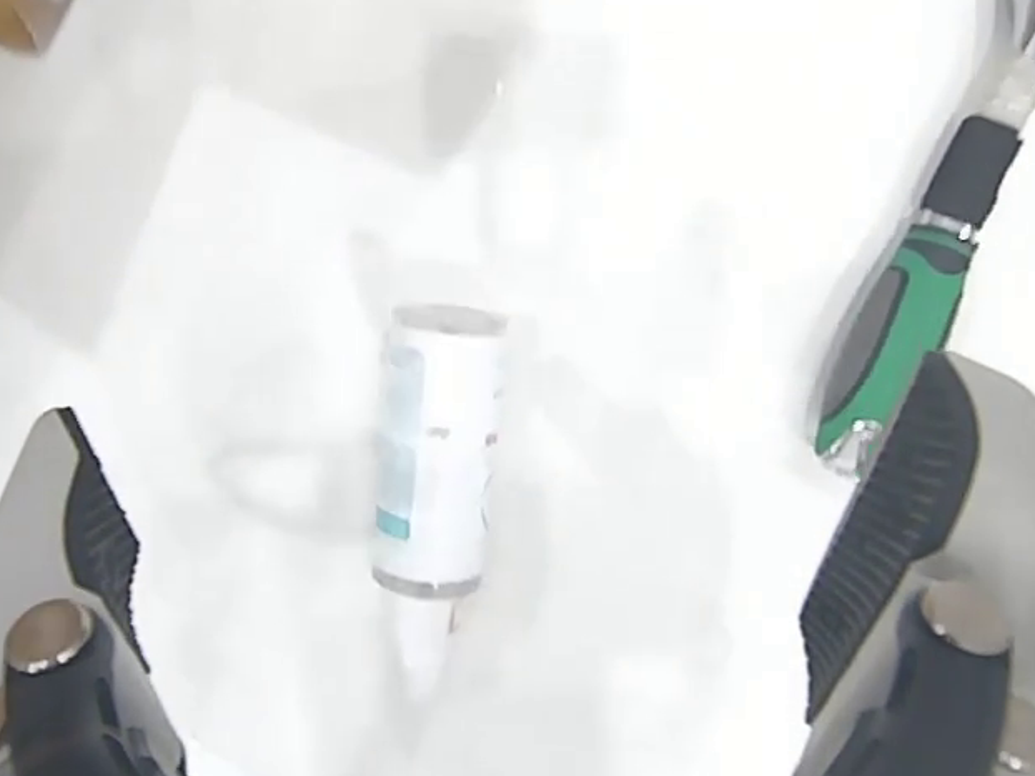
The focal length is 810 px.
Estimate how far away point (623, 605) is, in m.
0.301
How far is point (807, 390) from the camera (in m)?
0.284
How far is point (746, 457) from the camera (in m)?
0.289
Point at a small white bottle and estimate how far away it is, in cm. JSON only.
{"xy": [441, 358], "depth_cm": 26.1}
